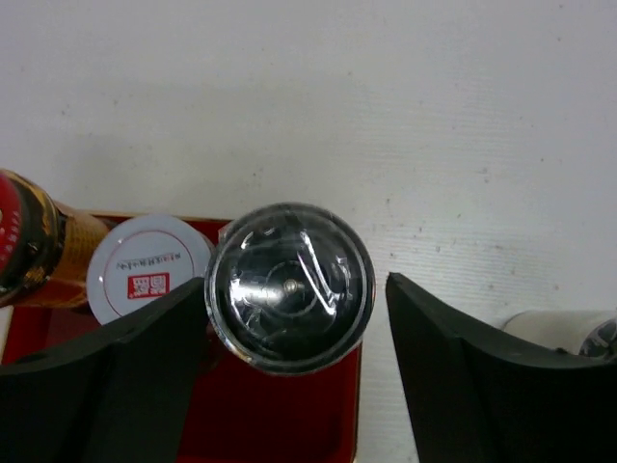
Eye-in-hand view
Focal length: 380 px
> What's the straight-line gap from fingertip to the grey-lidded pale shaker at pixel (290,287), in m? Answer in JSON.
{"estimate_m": 0.012}
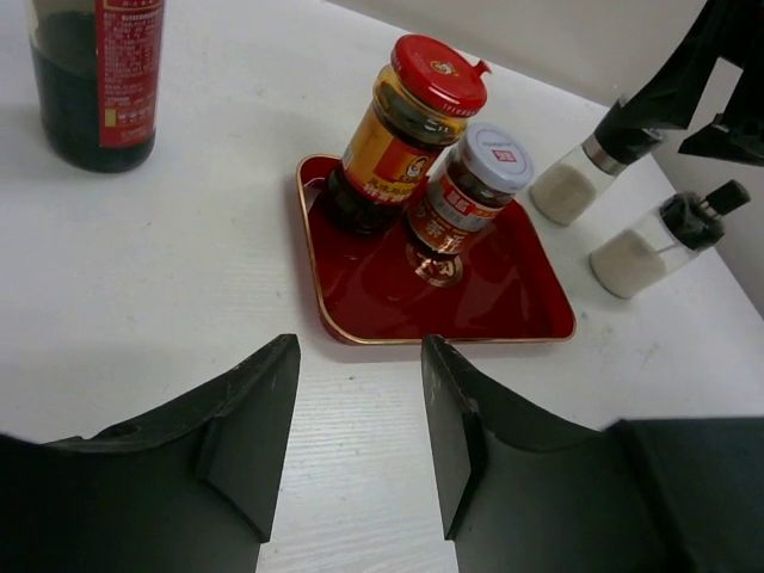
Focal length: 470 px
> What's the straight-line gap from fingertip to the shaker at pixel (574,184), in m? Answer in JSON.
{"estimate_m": 0.414}
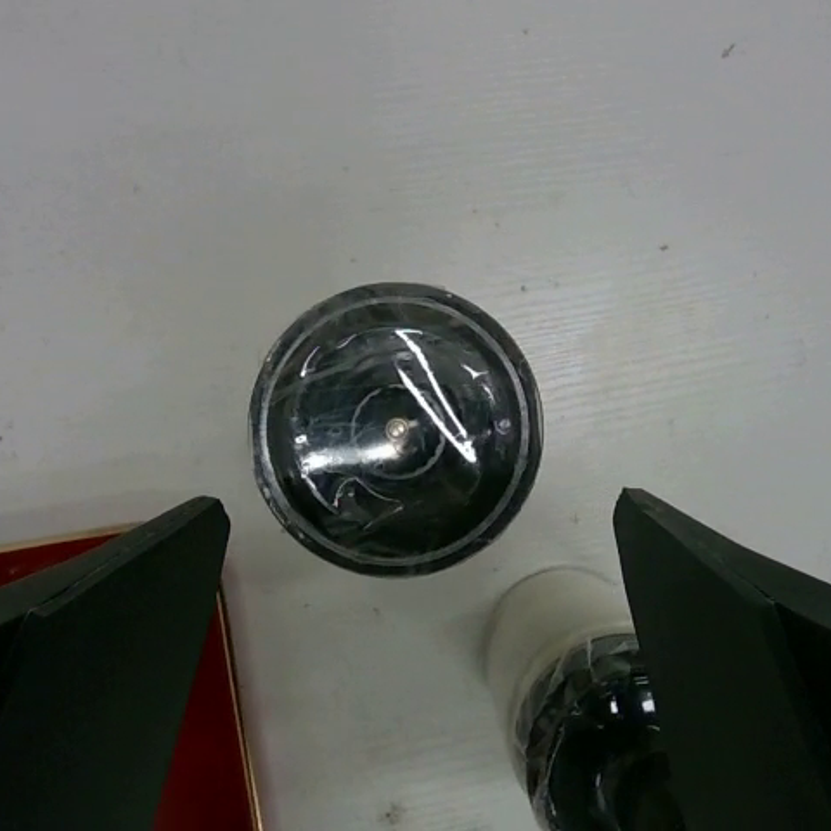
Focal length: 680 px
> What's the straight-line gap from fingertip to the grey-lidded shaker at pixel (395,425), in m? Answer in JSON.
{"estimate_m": 0.020}
